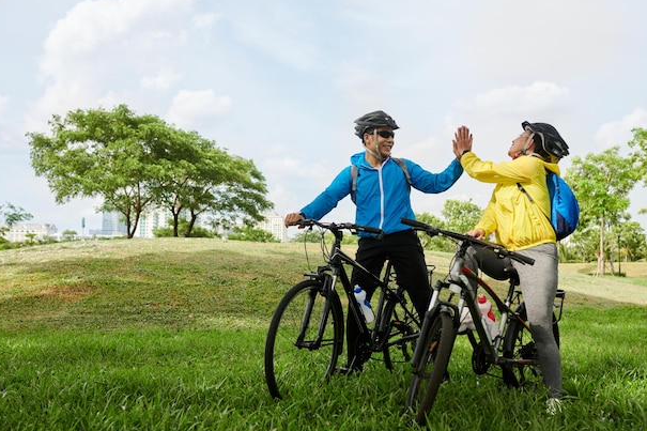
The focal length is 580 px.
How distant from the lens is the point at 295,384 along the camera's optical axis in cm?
401

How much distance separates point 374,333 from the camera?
4.41m

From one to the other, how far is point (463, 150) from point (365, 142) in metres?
0.83

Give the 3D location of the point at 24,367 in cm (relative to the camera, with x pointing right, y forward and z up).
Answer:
(-256, 499, -130)

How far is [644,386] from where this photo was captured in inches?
172

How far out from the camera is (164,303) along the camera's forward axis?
11981mm

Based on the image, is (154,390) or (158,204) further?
(158,204)

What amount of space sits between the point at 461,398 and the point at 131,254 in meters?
15.3

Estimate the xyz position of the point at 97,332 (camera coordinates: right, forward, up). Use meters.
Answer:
(-3.44, 8.86, -1.77)

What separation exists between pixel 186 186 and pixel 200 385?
110 feet

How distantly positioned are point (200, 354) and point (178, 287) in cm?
719

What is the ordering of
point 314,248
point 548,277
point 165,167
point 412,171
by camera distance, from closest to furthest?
point 548,277
point 412,171
point 314,248
point 165,167

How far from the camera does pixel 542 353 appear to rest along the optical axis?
3917 millimetres

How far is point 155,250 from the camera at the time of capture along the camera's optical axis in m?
18.6

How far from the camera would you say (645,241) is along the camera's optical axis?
60.4m

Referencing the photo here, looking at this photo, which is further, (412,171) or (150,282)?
(150,282)

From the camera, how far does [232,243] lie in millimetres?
22593

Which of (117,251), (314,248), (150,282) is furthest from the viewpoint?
(314,248)

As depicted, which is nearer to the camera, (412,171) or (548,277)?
(548,277)

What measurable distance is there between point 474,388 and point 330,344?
1065 millimetres

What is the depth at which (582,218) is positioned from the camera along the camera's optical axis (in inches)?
1484

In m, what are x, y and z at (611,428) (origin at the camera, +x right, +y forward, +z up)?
(1.67, 3.37, -1.23)

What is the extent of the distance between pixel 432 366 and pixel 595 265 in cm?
5114
